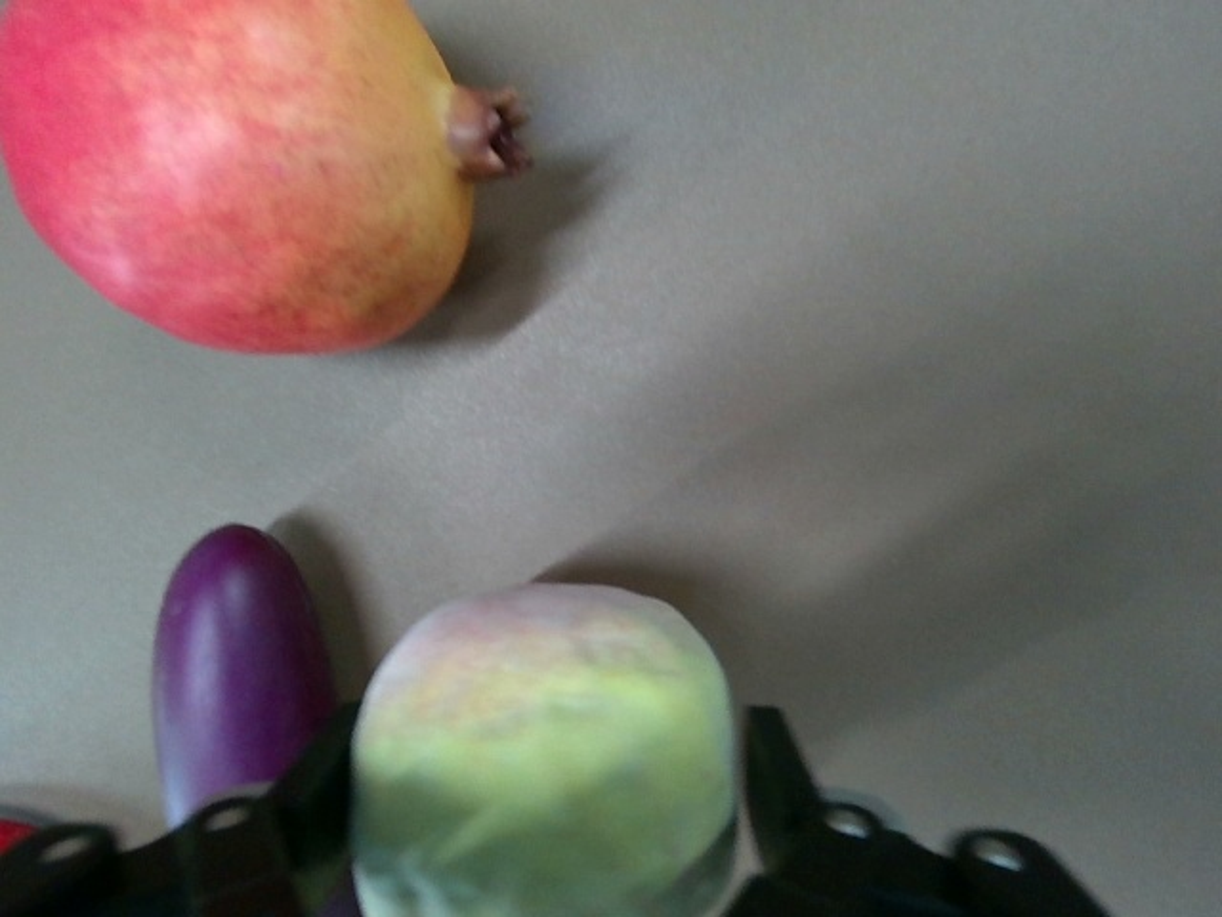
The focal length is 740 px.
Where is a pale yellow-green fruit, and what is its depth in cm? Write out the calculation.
Pixel: (545, 736)
Opposite edges: (354, 750), (732, 750)
Span in the image = 732 - 354 = 378 px
Physical span ≈ 6.4 cm
Distance from the camera = focal length × physical span / span in the image = 740 × 6.4 / 378 = 12.5 cm
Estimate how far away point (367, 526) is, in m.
0.19
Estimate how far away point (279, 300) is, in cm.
12.6
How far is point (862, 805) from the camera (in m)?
0.11
